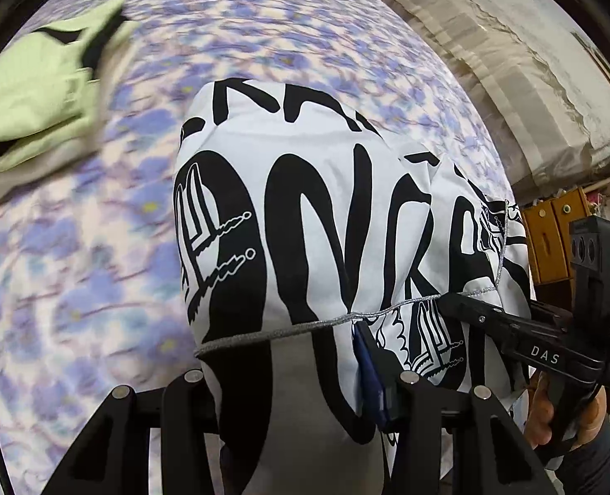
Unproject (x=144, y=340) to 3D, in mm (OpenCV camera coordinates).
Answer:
(-144, 82, 185)

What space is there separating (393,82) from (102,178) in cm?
50.7

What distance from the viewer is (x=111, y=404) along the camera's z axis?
52 mm

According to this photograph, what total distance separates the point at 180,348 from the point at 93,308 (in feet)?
0.309

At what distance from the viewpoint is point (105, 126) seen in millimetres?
213

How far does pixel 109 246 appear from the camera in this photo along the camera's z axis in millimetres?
188

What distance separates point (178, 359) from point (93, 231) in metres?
0.149

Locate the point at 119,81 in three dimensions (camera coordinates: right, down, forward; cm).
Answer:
(-25.6, -24.2, 22.9)

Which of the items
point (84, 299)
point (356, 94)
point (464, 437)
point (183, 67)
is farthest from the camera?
point (356, 94)

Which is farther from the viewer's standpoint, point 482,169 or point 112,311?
point 482,169

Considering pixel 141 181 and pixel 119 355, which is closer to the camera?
pixel 119 355

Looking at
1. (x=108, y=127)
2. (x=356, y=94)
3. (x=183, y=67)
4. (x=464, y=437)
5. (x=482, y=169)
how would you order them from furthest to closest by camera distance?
(x=482, y=169), (x=356, y=94), (x=183, y=67), (x=108, y=127), (x=464, y=437)

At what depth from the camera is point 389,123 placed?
0.357 meters

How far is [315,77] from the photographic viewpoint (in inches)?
12.98

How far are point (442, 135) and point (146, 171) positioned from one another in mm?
493

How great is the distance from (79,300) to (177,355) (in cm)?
11.1

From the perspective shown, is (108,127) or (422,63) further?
(422,63)

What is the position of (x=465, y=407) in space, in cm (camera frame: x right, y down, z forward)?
(5.5, 5.3, 6.0)

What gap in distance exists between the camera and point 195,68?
0.882ft

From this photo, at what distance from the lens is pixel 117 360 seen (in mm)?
168

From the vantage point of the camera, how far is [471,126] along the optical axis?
0.487 m

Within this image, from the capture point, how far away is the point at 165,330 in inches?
7.64

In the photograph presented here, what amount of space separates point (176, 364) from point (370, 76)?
52.7 centimetres
